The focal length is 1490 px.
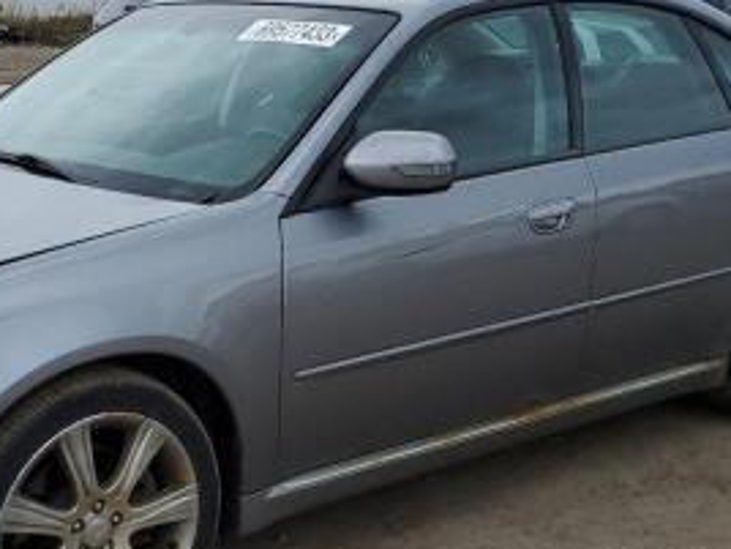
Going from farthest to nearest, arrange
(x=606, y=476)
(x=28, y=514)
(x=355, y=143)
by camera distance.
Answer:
1. (x=606, y=476)
2. (x=355, y=143)
3. (x=28, y=514)

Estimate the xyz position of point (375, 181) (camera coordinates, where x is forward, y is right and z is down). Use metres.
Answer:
(3.71, 0.02, -0.23)

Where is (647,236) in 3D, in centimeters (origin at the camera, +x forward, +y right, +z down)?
(459, 85, -11)

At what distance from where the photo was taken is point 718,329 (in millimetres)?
4975

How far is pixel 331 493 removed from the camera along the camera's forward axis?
3.88m

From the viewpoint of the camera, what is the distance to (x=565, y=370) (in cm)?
444

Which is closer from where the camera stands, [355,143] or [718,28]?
[355,143]

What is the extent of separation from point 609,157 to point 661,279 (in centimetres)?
43

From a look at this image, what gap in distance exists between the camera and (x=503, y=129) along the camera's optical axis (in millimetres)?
4326

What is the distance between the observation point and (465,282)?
4050mm

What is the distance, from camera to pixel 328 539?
13.9 feet

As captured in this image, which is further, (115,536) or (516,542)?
(516,542)

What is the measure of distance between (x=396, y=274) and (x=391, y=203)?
19 cm

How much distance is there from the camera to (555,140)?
14.6ft

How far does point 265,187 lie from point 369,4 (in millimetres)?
820

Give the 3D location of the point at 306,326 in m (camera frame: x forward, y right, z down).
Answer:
(3.69, -0.15, 0.13)

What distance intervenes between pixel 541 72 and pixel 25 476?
209 centimetres

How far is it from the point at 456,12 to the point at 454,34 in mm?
69

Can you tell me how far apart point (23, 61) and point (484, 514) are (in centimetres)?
2408

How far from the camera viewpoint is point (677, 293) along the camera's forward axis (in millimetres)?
4741

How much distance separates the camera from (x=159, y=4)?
4.85 metres

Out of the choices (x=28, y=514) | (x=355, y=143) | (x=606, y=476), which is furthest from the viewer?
(x=606, y=476)

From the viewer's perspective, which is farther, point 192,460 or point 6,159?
point 6,159
